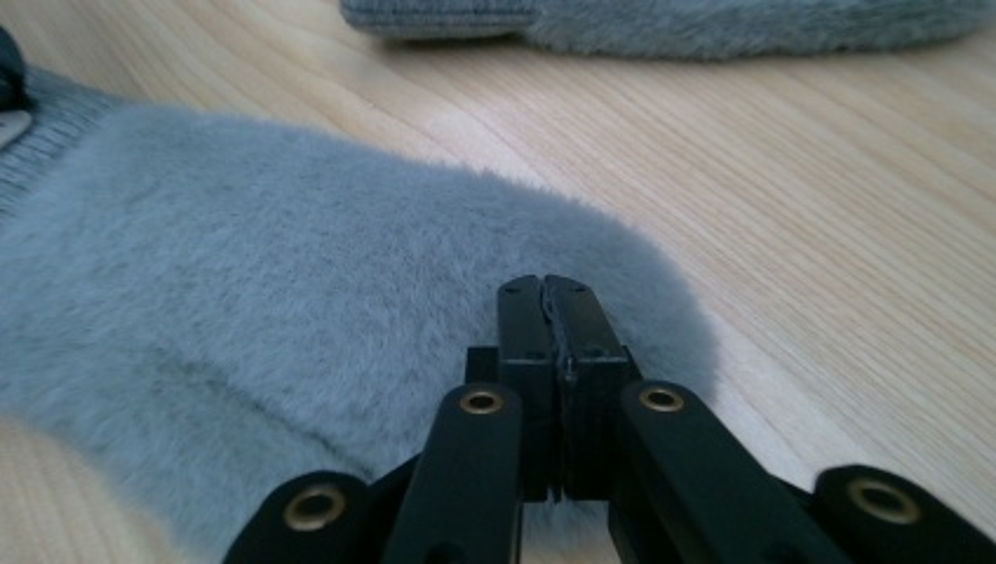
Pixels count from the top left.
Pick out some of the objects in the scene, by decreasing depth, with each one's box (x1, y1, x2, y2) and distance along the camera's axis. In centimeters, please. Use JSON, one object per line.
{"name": "black plastic part", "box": [496, 275, 561, 501], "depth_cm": 9.9}
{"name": "black plastic part", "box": [543, 275, 637, 501], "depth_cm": 9.2}
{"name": "black plastic part", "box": [383, 383, 524, 564], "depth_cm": 6.5}
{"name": "black plastic part", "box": [813, 465, 996, 564], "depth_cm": 6.5}
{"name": "black plastic part", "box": [618, 381, 848, 562], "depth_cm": 6.4}

